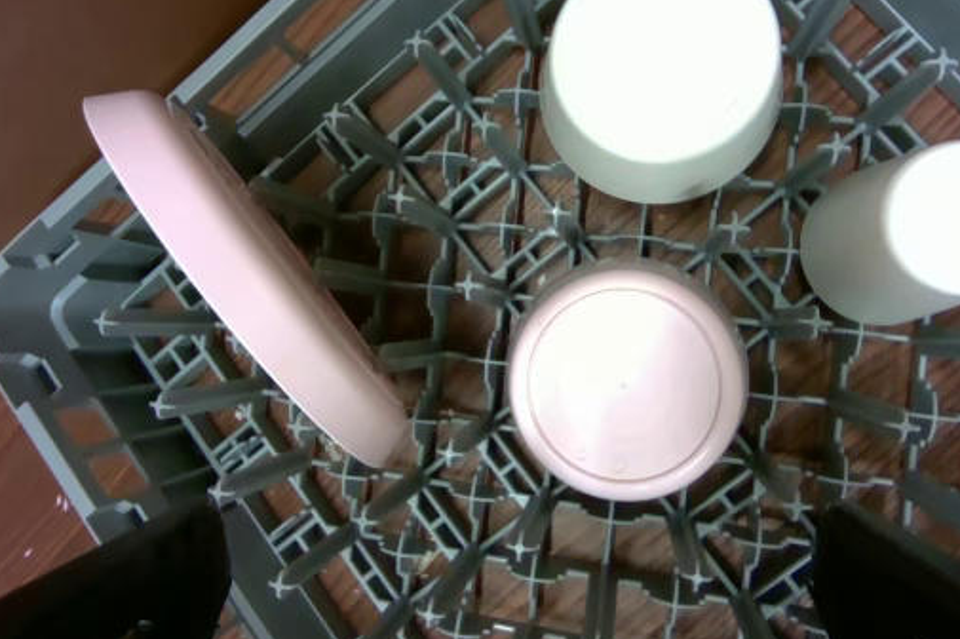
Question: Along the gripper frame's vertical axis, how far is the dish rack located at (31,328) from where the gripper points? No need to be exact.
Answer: 0.08 m down.

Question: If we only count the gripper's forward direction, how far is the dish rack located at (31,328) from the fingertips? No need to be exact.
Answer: 0.23 m.

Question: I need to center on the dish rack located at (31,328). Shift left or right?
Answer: Left.

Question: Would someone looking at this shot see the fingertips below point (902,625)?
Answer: No.

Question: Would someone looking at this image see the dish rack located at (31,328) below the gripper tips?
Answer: No.

